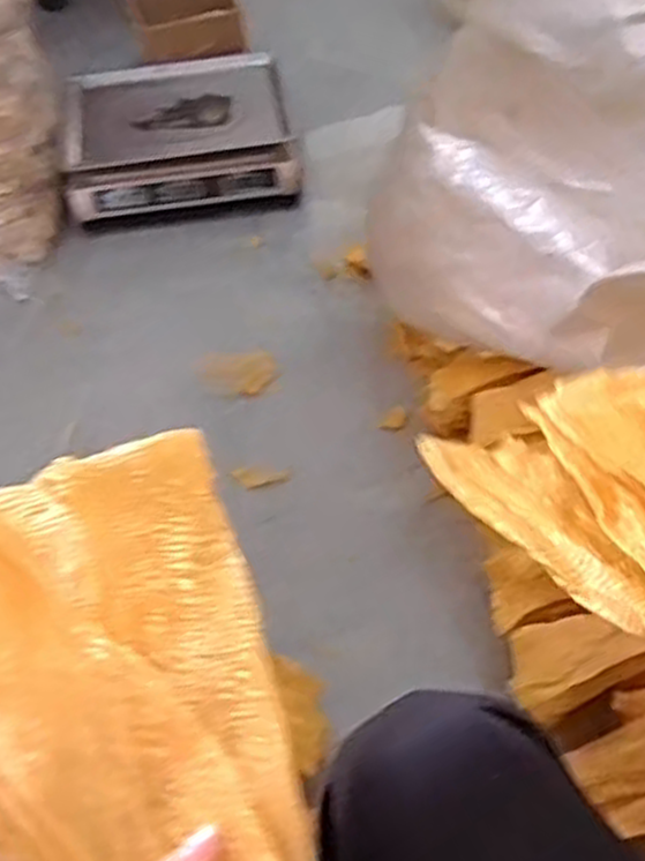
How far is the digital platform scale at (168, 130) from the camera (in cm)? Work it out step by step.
Opposite edges: (64, 151), (289, 121)
Actual size ≈ 33.5 cm
Apparent size = √((289 - 64)² + (151 - 121)²) = 227 px
Focal length ≈ 900 px
Depth = focal length · actual size / apparent size = 900 · 33.5 / 227 = 132.8 cm
